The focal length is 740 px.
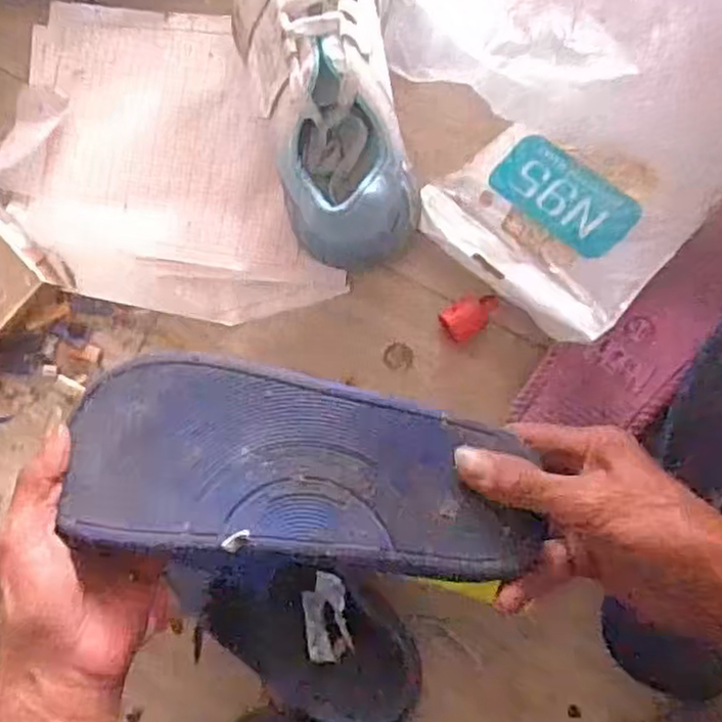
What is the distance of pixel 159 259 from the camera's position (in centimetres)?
53.6

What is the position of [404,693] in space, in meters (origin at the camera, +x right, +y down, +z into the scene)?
(0.028, 0.217, 0.500)

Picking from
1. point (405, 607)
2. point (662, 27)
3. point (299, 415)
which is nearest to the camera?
point (299, 415)

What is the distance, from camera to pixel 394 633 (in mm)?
498

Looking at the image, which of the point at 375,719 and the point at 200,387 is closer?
the point at 200,387

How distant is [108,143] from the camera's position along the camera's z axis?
536 millimetres

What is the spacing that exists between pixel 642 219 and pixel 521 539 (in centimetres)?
21.5

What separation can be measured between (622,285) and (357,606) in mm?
264

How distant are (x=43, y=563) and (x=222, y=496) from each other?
0.292ft

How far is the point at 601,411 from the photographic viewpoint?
0.47 meters

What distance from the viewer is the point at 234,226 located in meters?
0.54

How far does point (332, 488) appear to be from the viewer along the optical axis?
0.37 m

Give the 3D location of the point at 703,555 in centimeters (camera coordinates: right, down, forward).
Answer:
(14.6, 8.3, 33.3)

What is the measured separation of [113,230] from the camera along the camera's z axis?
0.53 meters

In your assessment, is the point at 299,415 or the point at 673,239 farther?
the point at 673,239

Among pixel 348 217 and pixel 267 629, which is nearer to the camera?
pixel 348 217

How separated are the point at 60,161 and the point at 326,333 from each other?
0.23m

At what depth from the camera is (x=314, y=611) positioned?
19.71 inches

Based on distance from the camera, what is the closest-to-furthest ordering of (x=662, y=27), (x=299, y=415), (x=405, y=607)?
(x=299, y=415) → (x=662, y=27) → (x=405, y=607)

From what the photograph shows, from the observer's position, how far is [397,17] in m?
0.51

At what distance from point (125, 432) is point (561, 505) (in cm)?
21.6

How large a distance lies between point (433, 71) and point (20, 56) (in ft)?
1.02

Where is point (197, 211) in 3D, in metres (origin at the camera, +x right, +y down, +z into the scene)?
(-0.120, -0.111, 0.539)
